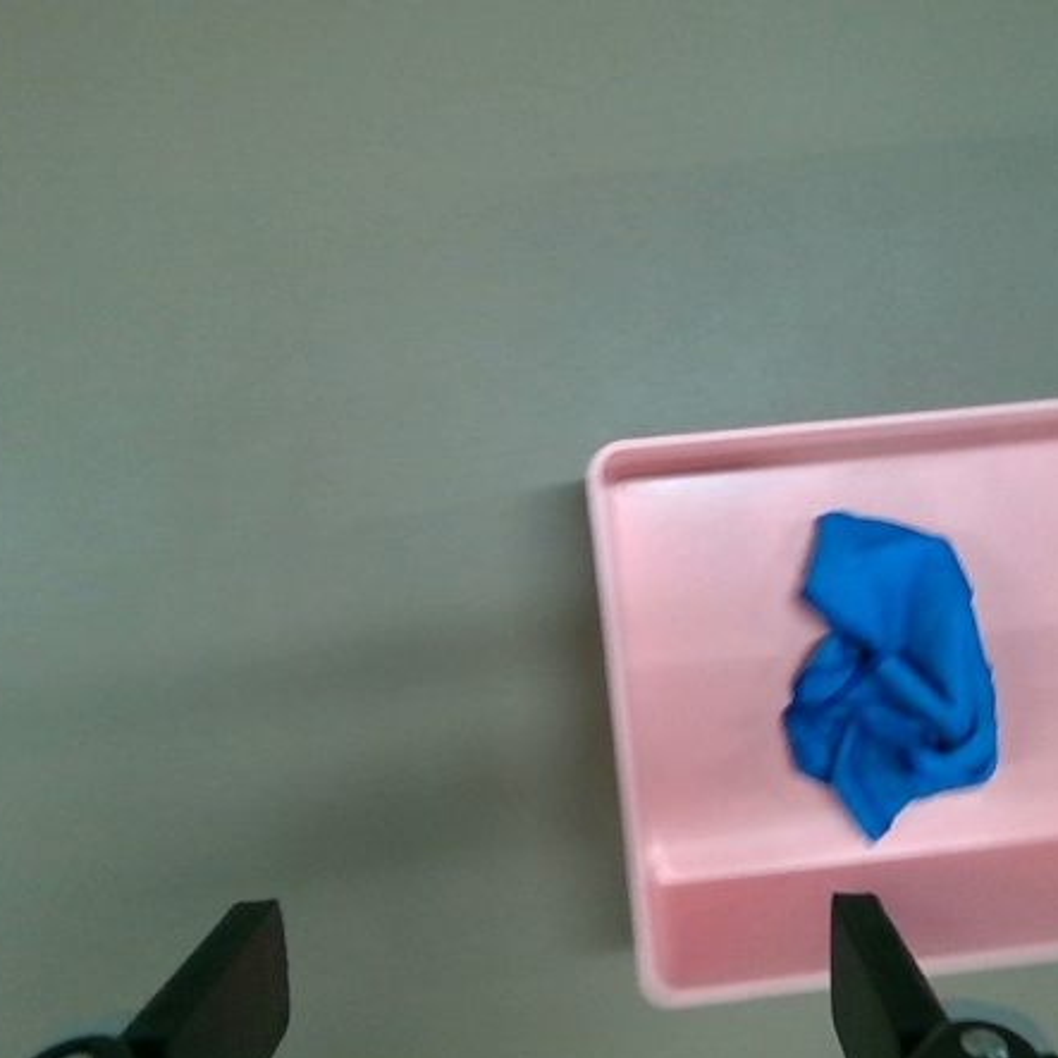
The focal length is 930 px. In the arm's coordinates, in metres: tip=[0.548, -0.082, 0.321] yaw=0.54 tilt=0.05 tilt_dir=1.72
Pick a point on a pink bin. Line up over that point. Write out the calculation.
Pink bin: pixel (622, 717)
Going straight down, the gripper lands at: (581, 649)
Gap right in the image ≈ 0.018 m
Gap up in the image ≈ -0.017 m
Image right, in the arm's axes = (cos(yaw), sin(yaw)) = (cos(0.54), sin(0.54)) = (0.858, 0.514)
Image up, in the arm's axes = (-sin(yaw), cos(yaw)) = (-0.514, 0.858)
Move = gap right * image right + gap up * image up = 0.018 * (0.858, 0.514) + (-0.017) * (-0.514, 0.858) = (0.024, -0.005) m
New position = tip + move = (0.548, -0.082) + (0.024, -0.005) = (0.572, -0.087) m
Distance to move = sqrt(0.024^2 + (-0.005)^2) = 0.025 m
Lined up before the move (within 0.02 m)? 0.025 >= 0.02, so no
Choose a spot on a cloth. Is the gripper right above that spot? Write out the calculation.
Cloth: pixel (892, 677)
Going straight down, the gripper lands at: (581, 649)
Gap right in the image ≈ 0.147 m
Gap up in the image ≈ -0.009 m
Image right, in the arm's axes = (cos(yaw), sin(yaw)) = (cos(0.54), sin(0.54)) = (0.858, 0.514)
Image up, in the arm's axes = (-sin(yaw), cos(yaw)) = (-0.514, 0.858)
Move = gap right * image right + gap up * image up = 0.147 * (0.858, 0.514) + (-0.009) * (-0.514, 0.858) = (0.131, 0.068) m
New position = tip + move = (0.548, -0.082) + (0.131, 0.068) = (0.679, -0.014) m
Distance to move = sqrt(0.131^2 + 0.068^2) = 0.148 m
Lined up (within 0.02 m)? 0.148 >= 0.02, so no
